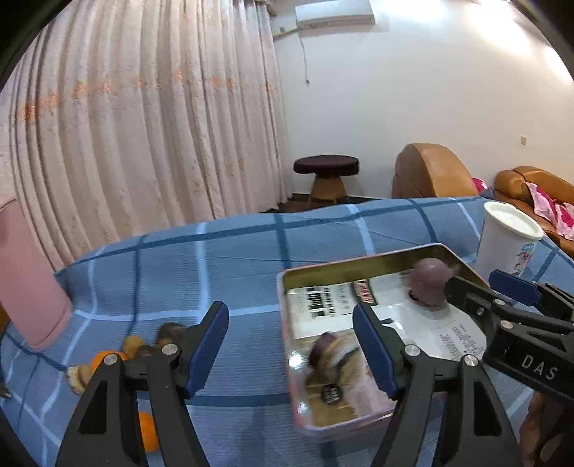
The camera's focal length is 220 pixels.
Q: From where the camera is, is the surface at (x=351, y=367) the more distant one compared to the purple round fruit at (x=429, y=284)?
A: No
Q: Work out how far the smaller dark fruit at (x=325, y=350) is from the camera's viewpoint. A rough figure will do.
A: Around 0.15 meters
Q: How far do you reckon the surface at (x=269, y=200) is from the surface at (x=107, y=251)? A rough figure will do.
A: Around 1.99 meters
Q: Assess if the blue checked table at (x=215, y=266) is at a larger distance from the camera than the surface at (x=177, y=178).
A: No
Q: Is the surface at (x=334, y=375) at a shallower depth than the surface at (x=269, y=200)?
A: Yes
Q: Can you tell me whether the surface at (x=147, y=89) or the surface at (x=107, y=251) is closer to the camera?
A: The surface at (x=107, y=251)
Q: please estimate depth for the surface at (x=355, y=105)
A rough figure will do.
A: Around 1.90 meters
